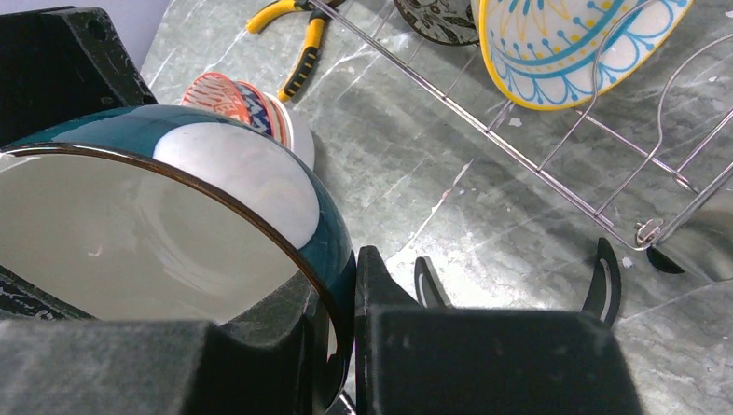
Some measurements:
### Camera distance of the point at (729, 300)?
approx. 21.1 cm

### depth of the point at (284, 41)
approx. 41.6 cm

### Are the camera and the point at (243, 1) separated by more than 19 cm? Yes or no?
yes

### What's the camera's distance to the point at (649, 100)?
approx. 23.5 cm

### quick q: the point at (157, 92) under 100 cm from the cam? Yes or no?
yes

